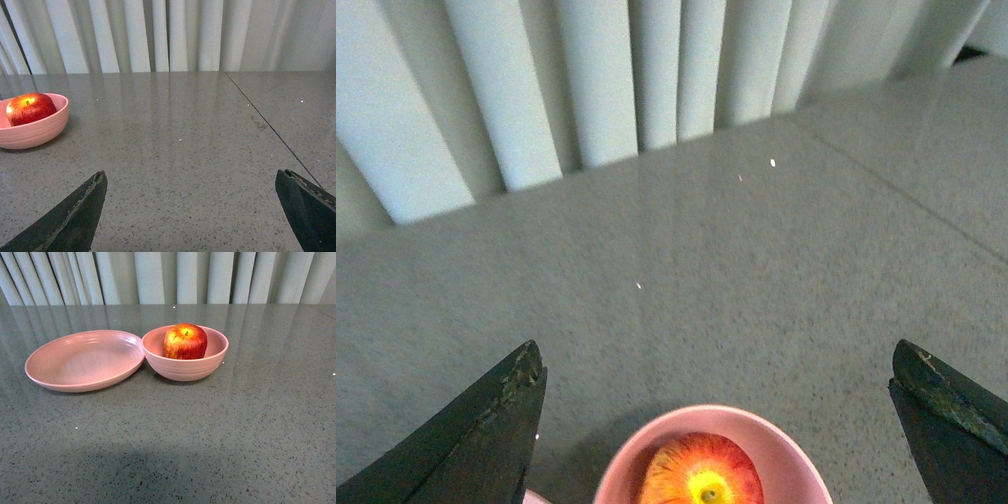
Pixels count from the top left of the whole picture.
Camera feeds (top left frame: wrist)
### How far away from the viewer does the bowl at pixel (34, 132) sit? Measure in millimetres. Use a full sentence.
The depth of the bowl at pixel (34, 132) is 284 millimetres.

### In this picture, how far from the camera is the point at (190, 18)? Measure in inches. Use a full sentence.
The range from the camera to the point at (190, 18) is 25.1 inches.

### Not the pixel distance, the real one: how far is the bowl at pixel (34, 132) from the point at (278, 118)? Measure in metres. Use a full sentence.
The real-world distance between the bowl at pixel (34, 132) and the point at (278, 118) is approximately 0.418 metres.

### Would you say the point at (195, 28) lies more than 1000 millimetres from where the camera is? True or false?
false

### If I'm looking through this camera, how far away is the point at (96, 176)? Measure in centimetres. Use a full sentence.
The camera is separated from the point at (96, 176) by 9.1 centimetres.

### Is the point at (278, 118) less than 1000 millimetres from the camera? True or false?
true

